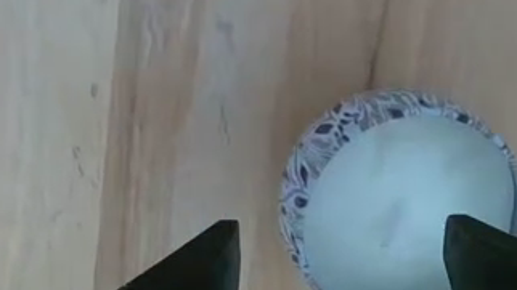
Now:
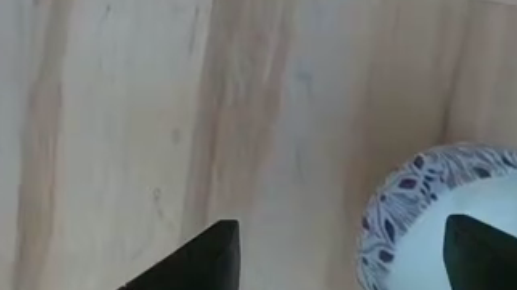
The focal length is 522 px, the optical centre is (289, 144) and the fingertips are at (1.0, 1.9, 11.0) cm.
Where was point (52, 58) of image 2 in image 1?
out of view
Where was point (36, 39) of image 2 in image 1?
out of view
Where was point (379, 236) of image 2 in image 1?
[295, 183]
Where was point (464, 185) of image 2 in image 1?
[377, 125]
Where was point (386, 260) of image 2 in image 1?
[300, 205]
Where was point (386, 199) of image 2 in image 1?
[303, 146]
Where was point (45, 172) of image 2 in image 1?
out of view
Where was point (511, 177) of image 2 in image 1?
[425, 116]
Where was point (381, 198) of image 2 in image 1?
[300, 145]
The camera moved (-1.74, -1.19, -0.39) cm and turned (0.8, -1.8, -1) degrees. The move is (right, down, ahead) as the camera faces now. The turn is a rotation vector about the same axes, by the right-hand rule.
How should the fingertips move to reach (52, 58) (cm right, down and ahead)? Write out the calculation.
Match in image 1: out of view, so can't triangulate
Depth by eye ≈ 14.5 cm
Right of the camera = (x − centre x) × depth ÷ focal length = (52 − 289) × 14.5 ÷ 522 = -6.6 cm
Down from the camera = (y − centre y) × depth ÷ focal length = (58 − 144) × 14.5 ÷ 522 = -2.4 cm
Offset = (right, down, depth) − fingertips = (-6.6, -2.4, 14.5) − (1.0, 1.9, 11.0) = (-7.6, -4.3, 3.5) cm
Between the fingers? no
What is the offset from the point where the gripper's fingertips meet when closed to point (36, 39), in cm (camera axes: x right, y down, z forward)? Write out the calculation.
Match in image 1: out of view, so can't triangulate
Depth by eye ≈ 14.4 cm
Right of the camera = (x − centre x) × depth ÷ focal length = (36 − 289) × 14.4 ÷ 522 = -7.0 cm
Down from the camera = (y − centre y) × depth ÷ focal length = (39 − 144) × 14.4 ÷ 522 = -2.9 cm
Offset = (right, down, depth) − fingertips = (-7.0, -2.9, 14.4) − (1.0, 1.9, 11.0) = (-8.0, -4.8, 3.4) cm
Between the fingers? no
